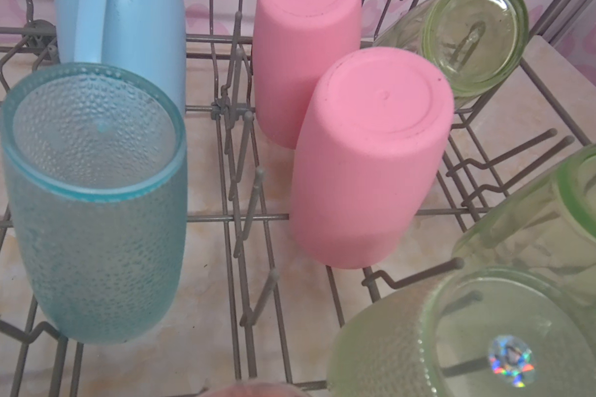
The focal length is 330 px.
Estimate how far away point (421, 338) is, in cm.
10.0
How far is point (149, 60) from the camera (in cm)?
19.8
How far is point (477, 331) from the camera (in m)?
0.100
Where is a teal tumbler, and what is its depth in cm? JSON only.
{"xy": [90, 125], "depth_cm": 11.4}
